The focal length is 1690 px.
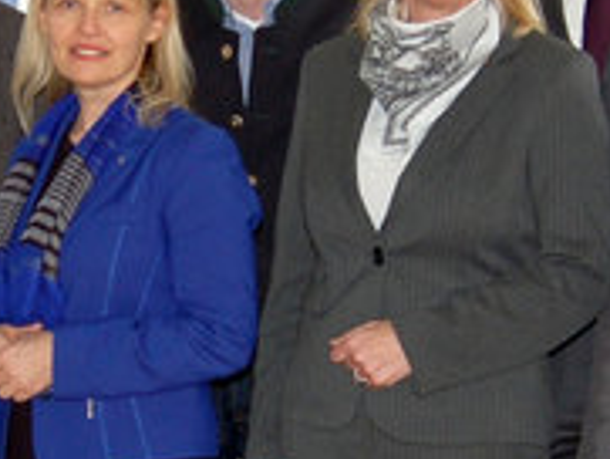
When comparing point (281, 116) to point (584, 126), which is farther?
point (281, 116)

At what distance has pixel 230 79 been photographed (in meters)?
3.10

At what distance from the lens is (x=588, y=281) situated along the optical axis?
240 centimetres

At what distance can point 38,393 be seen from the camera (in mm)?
2338

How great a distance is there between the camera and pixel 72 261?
2373 millimetres

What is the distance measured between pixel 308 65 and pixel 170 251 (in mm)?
424

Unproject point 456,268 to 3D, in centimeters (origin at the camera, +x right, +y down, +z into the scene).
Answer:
(21, 5, 239)

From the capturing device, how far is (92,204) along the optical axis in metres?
2.38

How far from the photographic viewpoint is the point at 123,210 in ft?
7.75

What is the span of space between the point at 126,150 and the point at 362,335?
1.38 ft

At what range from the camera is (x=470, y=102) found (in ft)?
7.92

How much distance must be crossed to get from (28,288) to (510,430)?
0.70m

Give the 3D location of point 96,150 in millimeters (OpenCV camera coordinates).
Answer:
(-299, -113, 2407)

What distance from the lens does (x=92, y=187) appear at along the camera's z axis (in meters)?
2.38

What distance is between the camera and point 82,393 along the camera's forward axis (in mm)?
2309

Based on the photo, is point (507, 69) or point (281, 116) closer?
point (507, 69)

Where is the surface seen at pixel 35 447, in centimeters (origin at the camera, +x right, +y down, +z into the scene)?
(-38, 31, 238)

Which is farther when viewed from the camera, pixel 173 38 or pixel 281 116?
pixel 281 116

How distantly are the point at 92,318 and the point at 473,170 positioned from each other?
0.57m

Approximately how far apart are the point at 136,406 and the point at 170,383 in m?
0.07

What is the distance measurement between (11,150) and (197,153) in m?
0.57
